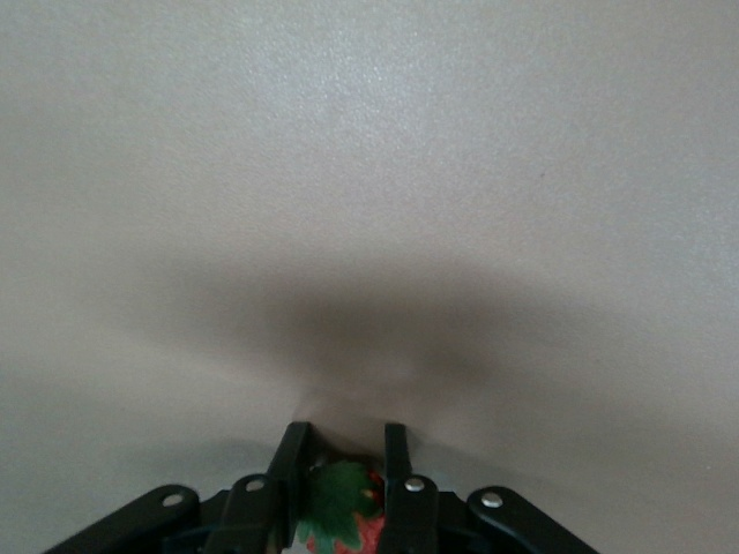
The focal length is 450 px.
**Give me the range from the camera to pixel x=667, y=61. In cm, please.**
13.1 cm.

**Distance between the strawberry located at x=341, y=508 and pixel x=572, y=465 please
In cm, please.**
I'd say 8.1 cm.

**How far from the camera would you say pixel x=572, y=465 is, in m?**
Roughly 0.154 m.

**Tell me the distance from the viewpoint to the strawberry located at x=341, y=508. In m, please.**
The strawberry located at x=341, y=508 sits about 0.134 m away.

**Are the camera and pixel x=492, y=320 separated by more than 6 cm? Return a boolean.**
True

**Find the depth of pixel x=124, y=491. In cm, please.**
It's roughly 15.9 cm from the lens.

